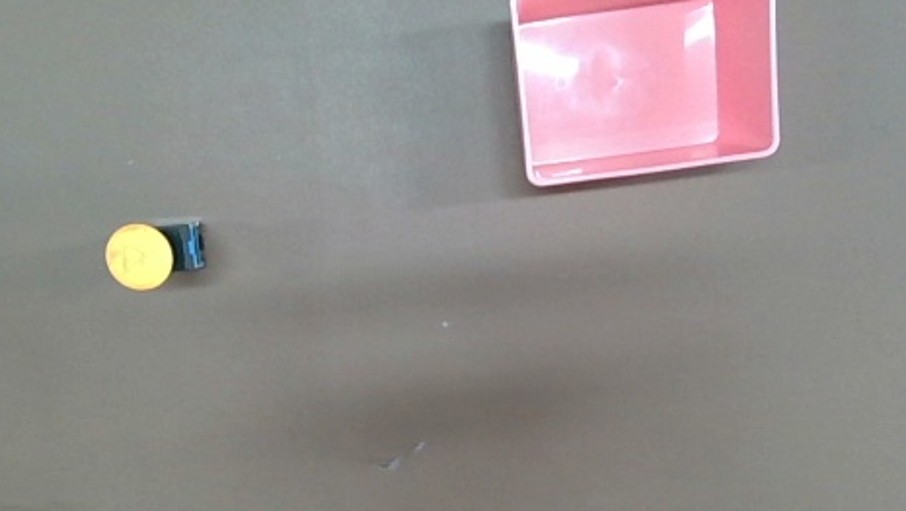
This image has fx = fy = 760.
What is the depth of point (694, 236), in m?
0.512
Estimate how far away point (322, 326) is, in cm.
52.9
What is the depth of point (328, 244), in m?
0.515
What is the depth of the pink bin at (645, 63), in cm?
44.5
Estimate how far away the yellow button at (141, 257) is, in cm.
43.8
